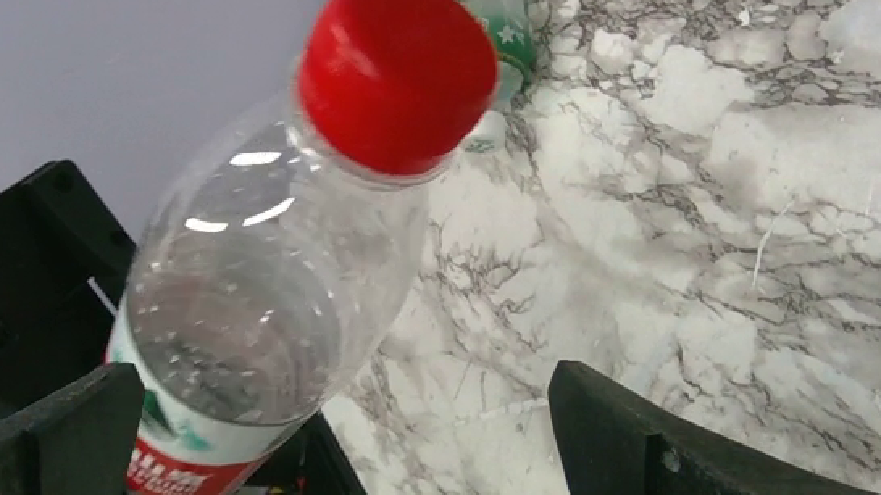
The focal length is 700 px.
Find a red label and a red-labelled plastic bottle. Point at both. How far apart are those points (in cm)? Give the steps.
Red label: at (184, 484), depth ≈ 21.3 cm
Red-labelled plastic bottle: at (284, 234), depth ≈ 14.1 cm
Gap across the image ≈ 8.1 cm
Depth gap = 21.3 - 14.1 = 7.2 cm
Distance = sqrt(gap across the image^2 + depth gap^2) = sqrt(8.1^2 + 7.2^2) = 10.8 cm
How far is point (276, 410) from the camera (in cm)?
16.6
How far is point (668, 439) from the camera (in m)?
0.10
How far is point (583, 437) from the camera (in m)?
0.13
